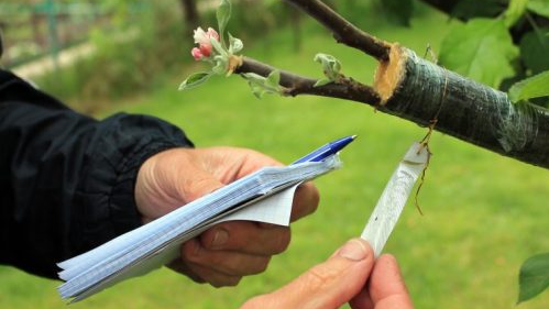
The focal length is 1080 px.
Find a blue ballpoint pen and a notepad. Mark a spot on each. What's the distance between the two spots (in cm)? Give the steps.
Blue ballpoint pen: at (326, 150), depth: about 73.2 cm
Notepad: at (187, 224), depth: about 68.8 cm
Gap in the image plane: about 10.0 cm
Depth gap = 73.2 - 68.8 = 4.4 cm
Total distance = sqrt(gap in the image plane^2 + depth gap^2) = sqrt(10.0^2 + 4.4^2) = 10.9 cm
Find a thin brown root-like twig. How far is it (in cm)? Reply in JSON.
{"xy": [306, 6], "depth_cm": 54.5}
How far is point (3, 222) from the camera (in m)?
1.00
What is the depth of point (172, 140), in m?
0.97
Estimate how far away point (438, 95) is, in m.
0.59
